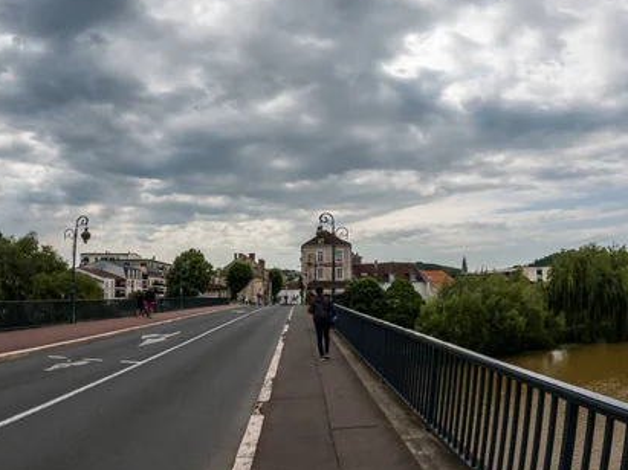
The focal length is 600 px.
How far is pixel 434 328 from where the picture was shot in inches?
1667

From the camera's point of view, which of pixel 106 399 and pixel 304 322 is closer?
pixel 106 399

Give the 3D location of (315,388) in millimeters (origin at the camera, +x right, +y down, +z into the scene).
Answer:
(22, 2495, 9660)

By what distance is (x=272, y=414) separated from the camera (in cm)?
770

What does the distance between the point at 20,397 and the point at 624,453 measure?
8420 mm

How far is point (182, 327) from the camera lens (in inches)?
1087

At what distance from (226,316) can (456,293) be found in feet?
56.5

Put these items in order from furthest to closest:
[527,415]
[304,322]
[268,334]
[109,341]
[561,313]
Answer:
[561,313]
[304,322]
[268,334]
[109,341]
[527,415]

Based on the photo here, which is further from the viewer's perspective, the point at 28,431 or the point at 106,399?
the point at 106,399

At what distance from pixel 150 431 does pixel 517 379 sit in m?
4.29

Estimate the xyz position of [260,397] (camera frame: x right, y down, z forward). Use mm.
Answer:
(-818, 2486, 9068)

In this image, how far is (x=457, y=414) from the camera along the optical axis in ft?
18.0

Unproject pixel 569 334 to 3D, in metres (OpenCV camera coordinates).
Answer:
(18.96, 7.46, 44.58)

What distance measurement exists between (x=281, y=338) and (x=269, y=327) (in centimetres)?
756

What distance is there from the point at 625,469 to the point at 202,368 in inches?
416

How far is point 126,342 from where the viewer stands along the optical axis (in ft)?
62.9

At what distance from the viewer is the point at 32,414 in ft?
24.7

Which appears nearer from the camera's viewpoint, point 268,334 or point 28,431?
point 28,431

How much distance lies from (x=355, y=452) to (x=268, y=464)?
2.84ft

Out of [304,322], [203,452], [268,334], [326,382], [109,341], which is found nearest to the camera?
[203,452]

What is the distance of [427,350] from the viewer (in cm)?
673

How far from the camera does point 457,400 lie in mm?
5564

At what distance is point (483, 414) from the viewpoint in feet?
16.4
